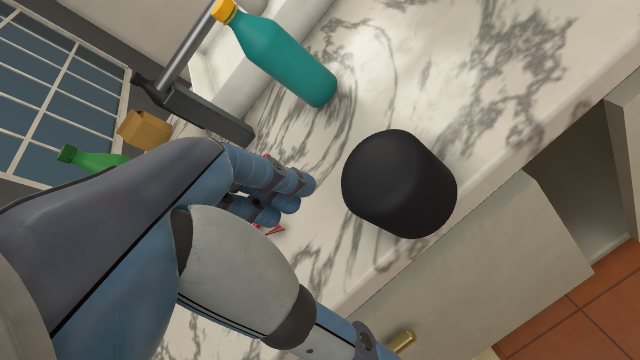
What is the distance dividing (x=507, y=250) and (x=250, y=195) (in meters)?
0.49

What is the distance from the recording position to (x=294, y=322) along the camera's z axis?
0.09 m

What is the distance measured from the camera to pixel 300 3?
2.083 feet

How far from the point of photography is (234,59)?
35.73 inches

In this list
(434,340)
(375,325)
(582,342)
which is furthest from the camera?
(582,342)

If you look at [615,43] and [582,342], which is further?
[582,342]

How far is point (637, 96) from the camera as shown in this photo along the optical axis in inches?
14.75

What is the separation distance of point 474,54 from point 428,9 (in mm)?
128

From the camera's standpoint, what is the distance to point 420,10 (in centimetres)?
47.8

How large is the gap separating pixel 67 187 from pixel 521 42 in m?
0.42

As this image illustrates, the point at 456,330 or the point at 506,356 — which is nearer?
the point at 456,330

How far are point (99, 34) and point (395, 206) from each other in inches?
114.41

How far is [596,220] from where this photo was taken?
89.0cm

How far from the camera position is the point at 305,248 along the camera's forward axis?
1.492 ft

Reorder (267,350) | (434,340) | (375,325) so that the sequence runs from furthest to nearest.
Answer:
1. (434,340)
2. (375,325)
3. (267,350)

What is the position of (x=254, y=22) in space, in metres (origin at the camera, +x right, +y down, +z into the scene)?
(-0.089, -0.213, 0.444)

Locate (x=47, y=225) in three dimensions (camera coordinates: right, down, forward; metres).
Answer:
(-0.046, 0.008, 0.056)

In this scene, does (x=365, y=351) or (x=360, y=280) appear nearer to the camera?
(x=365, y=351)

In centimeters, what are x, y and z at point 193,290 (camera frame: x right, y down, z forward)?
(-2.9, 2.5, 7.5)

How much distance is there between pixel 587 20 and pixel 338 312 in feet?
1.32

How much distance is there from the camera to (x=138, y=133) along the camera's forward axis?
1011 millimetres

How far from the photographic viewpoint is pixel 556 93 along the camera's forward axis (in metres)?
0.31

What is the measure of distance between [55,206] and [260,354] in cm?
44.2
